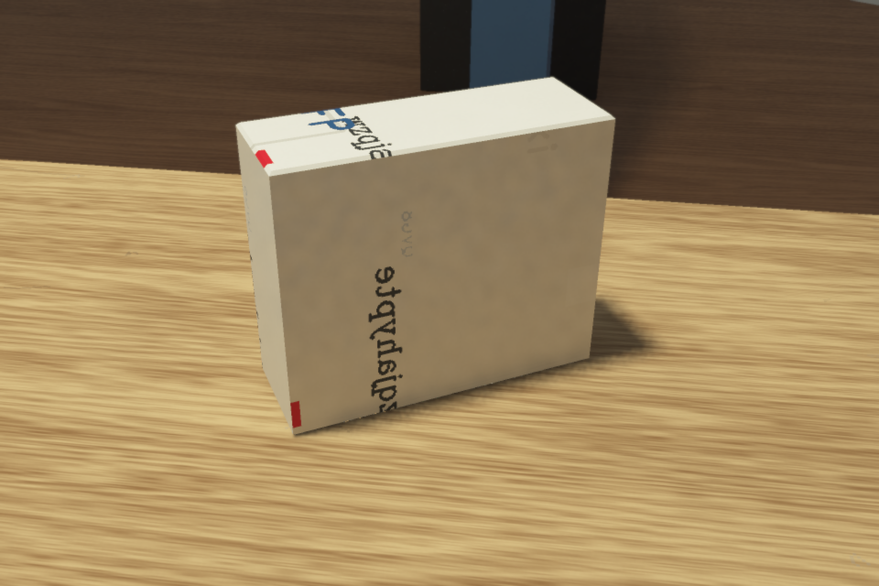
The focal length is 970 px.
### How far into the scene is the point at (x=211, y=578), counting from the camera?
19.9 cm

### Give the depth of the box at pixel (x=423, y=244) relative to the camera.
22.4 cm

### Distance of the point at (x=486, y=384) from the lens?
25.4 cm

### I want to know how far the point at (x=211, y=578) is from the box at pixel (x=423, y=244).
8.5 cm

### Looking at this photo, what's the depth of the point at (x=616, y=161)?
189.2 cm

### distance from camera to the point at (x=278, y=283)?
21.4 cm

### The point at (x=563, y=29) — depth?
209.4 cm

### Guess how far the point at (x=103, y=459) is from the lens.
23.0 cm

